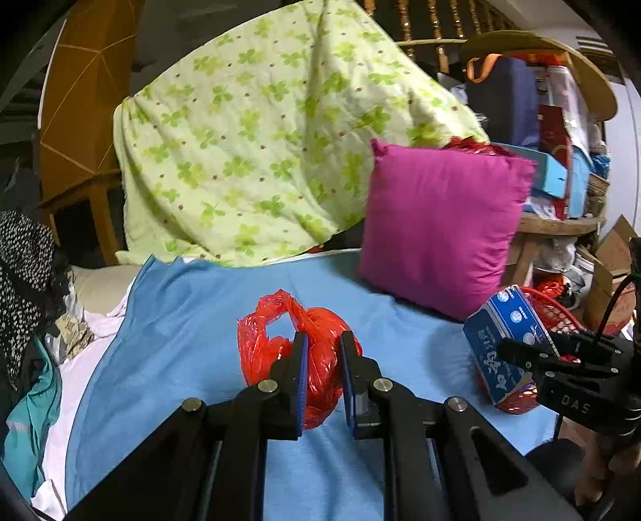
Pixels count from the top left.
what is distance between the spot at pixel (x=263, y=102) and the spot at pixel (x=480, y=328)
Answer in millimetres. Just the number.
1086
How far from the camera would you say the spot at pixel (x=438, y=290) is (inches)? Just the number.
18.3
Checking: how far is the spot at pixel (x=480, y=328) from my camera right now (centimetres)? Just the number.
18.4
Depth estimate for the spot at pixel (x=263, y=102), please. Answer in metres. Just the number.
0.836
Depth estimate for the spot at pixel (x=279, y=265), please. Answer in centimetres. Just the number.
79.6
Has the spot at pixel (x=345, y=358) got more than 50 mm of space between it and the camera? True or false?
true
